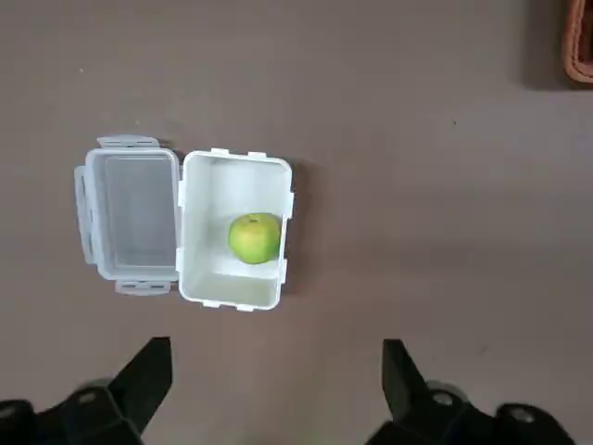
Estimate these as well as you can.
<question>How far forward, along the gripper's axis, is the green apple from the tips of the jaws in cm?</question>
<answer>34.7 centimetres</answer>
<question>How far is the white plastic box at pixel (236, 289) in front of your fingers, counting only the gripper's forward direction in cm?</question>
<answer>41.1 centimetres</answer>
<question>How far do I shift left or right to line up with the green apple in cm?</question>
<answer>left by 5.7 centimetres</answer>
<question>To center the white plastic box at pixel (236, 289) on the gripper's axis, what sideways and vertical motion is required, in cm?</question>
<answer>left by 9.7 centimetres and down by 10.2 centimetres</answer>
